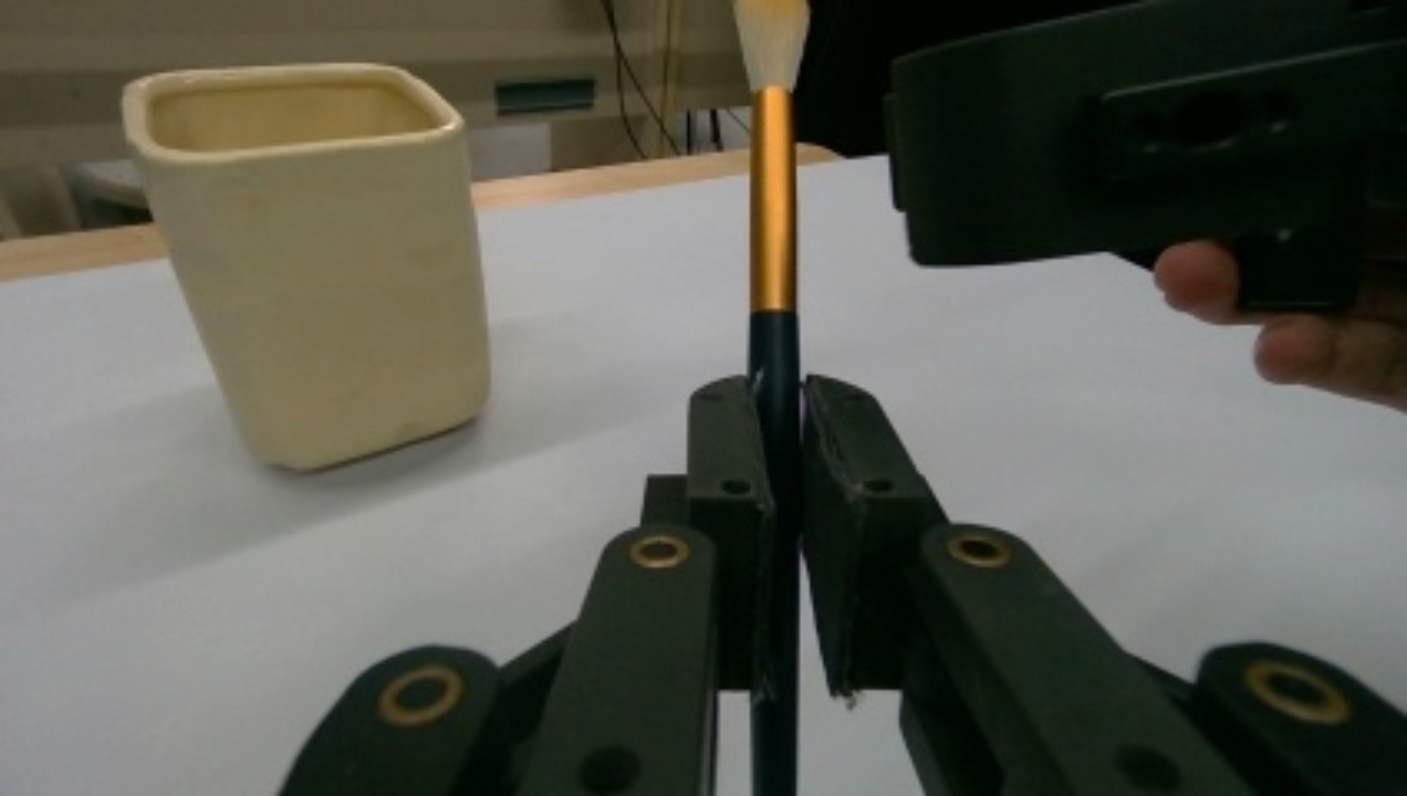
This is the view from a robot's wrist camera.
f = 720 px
Q1. To put the cup at pixel (300,157) where the brush at pixel (778,41) is, should it go right or left in the photo?
A1. right

Q2. Look at the brush at pixel (778,41). Is the cup at pixel (300,157) closer to the camera than that, or farther?
A2. farther

